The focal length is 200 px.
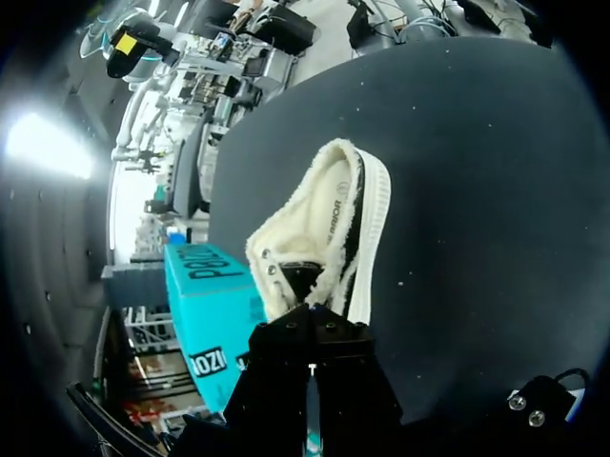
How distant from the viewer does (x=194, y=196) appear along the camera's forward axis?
1059mm

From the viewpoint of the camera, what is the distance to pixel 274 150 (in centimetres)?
33.9

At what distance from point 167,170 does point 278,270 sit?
13.706ft

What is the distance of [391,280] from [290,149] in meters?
0.24

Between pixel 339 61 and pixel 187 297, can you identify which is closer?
pixel 187 297

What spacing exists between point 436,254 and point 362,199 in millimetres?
83

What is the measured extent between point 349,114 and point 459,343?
0.28 meters

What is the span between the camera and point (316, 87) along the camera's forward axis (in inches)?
10.42

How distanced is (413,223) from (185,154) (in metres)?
1.82

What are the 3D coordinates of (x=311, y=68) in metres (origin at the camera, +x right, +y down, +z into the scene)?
(0.007, -1.427, 1.301)

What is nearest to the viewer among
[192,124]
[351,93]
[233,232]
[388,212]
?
[388,212]

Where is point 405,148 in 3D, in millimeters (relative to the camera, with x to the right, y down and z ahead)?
(95, -85, 172)

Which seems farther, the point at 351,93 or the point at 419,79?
the point at 351,93

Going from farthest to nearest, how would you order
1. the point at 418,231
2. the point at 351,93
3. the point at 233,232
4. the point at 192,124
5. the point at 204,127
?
the point at 192,124, the point at 204,127, the point at 233,232, the point at 351,93, the point at 418,231

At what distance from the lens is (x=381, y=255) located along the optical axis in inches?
7.65

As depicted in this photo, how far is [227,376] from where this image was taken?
0.28 m

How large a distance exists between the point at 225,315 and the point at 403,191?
11.71 inches

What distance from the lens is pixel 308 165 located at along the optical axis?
0.27m

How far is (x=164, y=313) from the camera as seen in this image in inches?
107.89

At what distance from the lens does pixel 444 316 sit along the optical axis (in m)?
0.14

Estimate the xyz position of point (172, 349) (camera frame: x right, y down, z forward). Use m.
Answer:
(-2.587, 2.193, 2.660)

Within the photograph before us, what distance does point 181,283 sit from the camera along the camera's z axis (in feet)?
0.85

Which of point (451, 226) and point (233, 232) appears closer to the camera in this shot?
point (451, 226)
